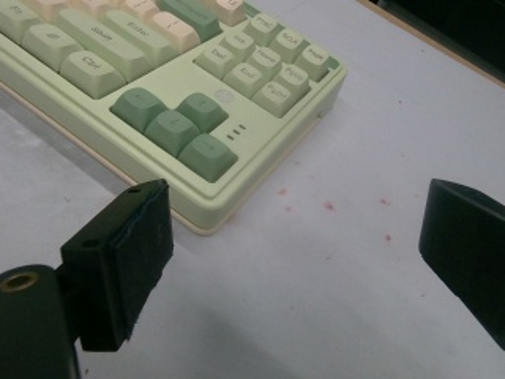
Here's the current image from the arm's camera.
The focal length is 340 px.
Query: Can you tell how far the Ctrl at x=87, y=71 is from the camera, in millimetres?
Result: Somewhere near 149 mm.
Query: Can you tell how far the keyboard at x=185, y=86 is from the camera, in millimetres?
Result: Somewhere near 172 mm.
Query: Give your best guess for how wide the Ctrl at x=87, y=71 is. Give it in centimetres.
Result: Maybe 1.6 cm.
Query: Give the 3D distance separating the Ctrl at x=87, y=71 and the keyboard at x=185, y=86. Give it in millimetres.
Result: approx 44 mm
